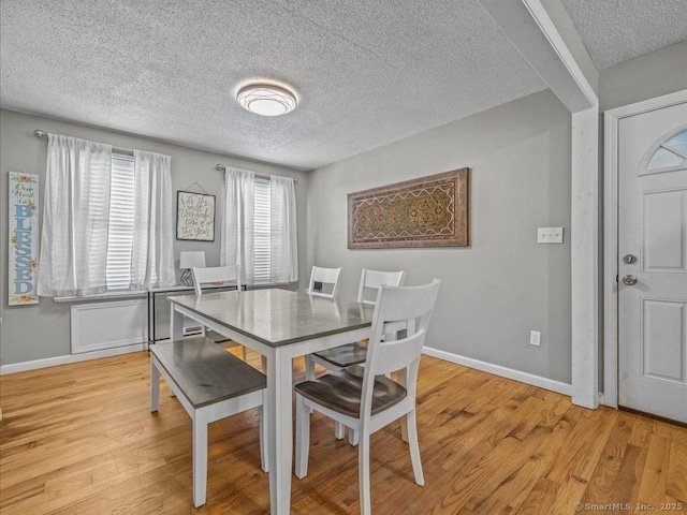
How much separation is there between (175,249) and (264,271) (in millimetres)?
1166

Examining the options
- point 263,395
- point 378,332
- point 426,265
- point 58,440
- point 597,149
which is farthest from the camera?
point 426,265

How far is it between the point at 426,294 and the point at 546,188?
186 cm

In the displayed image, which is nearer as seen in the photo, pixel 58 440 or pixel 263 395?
pixel 263 395

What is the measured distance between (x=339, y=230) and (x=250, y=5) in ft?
9.71

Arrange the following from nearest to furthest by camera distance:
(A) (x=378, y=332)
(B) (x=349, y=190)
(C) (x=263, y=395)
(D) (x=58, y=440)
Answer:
(A) (x=378, y=332) → (C) (x=263, y=395) → (D) (x=58, y=440) → (B) (x=349, y=190)

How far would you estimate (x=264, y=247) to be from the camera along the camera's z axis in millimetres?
4461

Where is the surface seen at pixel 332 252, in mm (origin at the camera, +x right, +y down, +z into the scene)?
(-161, -69, 4570)

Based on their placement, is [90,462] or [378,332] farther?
[90,462]

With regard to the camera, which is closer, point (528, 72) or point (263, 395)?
point (263, 395)

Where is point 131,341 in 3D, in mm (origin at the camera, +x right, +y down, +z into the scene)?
(-2280, 906, 3434)

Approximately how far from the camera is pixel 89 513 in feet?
4.29

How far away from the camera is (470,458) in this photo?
1.66 m

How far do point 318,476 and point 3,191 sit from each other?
3565 mm

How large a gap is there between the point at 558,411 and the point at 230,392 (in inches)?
84.0

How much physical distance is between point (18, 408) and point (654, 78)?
4780mm

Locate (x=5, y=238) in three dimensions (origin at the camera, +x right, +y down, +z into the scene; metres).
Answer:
(-3.00, -0.17, 2.83)

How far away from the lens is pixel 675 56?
78.4 inches

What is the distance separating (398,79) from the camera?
2.38 meters

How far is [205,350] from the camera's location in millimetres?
1986

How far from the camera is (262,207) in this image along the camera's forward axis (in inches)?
175

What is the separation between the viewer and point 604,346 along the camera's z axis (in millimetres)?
2234

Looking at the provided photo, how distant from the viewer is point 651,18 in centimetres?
179
